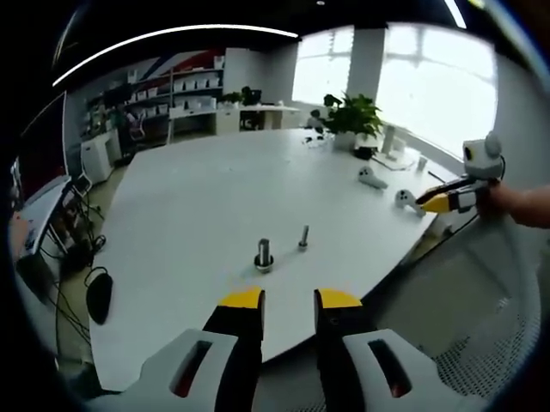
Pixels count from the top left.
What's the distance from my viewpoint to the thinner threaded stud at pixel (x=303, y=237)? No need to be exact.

36 centimetres.

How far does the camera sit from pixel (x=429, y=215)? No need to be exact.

55 centimetres.

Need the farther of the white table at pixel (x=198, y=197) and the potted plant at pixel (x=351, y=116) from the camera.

The potted plant.

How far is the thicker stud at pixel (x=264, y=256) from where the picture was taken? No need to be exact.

30 centimetres.

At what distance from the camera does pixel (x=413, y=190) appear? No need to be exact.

70 centimetres.

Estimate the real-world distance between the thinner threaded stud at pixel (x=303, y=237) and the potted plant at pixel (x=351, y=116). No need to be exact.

84 centimetres.

